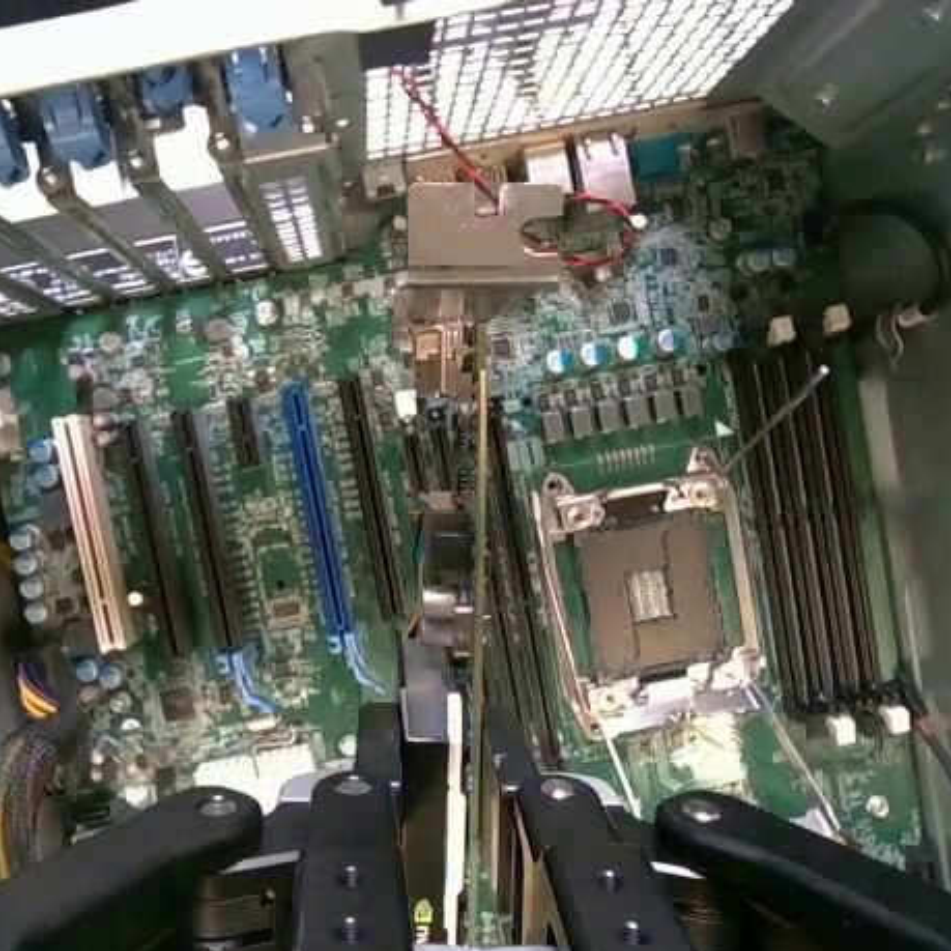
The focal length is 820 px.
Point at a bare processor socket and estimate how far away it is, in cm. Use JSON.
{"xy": [655, 589], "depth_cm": 30.5}
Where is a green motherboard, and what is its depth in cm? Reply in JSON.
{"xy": [274, 583], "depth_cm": 30.5}
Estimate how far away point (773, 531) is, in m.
0.30
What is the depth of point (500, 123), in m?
0.25
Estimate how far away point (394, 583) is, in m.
0.30
